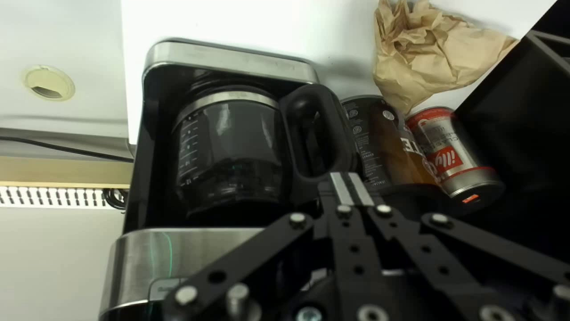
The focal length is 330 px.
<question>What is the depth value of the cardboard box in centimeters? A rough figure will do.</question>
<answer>No cardboard box in this image</answer>
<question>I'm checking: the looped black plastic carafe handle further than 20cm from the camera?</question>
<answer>Yes</answer>
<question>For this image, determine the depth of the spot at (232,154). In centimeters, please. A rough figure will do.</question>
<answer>30cm</answer>
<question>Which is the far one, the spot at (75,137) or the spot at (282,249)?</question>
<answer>The spot at (75,137)</answer>
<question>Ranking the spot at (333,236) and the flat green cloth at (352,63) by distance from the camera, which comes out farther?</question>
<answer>Can't see any flat green cloth</answer>
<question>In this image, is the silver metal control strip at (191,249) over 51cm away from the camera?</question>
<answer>No</answer>
